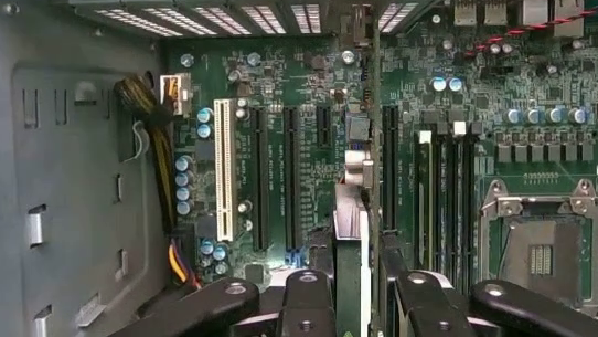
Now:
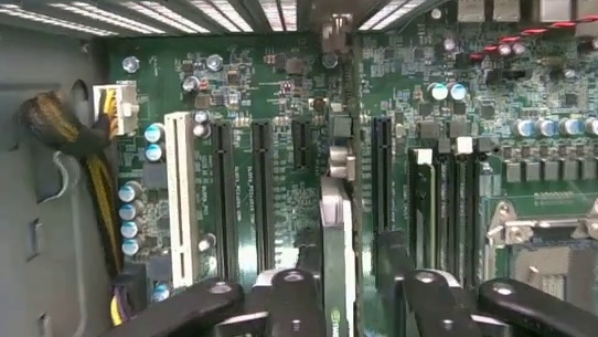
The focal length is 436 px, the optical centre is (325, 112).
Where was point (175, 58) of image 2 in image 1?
[222, 55]
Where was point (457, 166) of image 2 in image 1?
[455, 148]
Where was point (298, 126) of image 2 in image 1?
[321, 111]
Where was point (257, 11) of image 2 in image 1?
[290, 15]
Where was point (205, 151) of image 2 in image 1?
[245, 132]
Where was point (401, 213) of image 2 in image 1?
[406, 187]
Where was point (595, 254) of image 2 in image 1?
[578, 228]
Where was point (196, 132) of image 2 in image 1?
[239, 114]
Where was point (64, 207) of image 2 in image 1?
[136, 169]
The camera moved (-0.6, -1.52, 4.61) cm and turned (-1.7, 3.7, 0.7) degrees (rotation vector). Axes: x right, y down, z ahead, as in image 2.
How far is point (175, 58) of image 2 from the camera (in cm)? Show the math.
Same point in image 1: (222, 55)
Lens distortion: small
Without the rotation = (222, 55) rotated by (1.7, -3.7, -0.7) degrees = (190, 42)
Disparity in y = 42 − 58 = -16 px
Pixels from centre = 42 − 112 = -70 px
Depth = (focal length × move down − pixels from centre × move ahead) ÷ disparity = (436 × (-1.52) − (-70) × 4.61) ÷ (-16) = (-662.72 − (-322.7)) ÷ (-16) = -340.02 ÷ (-16) = 21.3 cm
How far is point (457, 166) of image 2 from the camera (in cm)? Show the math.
Same point in image 1: (455, 148)
Lens distortion: small
Without the rotation = (455, 148) rotated by (1.7, -3.7, -0.7) degrees = (425, 133)
Disparity in y = 133 − 166 = -33 px
Pixels from centre = 133 − 112 = 21 px
Depth = (focal length × move down − pixels from centre × move ahead) ÷ disparity = (436 × (-1.52) − 21 × 4.61) ÷ (-33) = (-662.72 − 96.81) ÷ (-33) = -759.53 ÷ (-33) = 23.0 cm
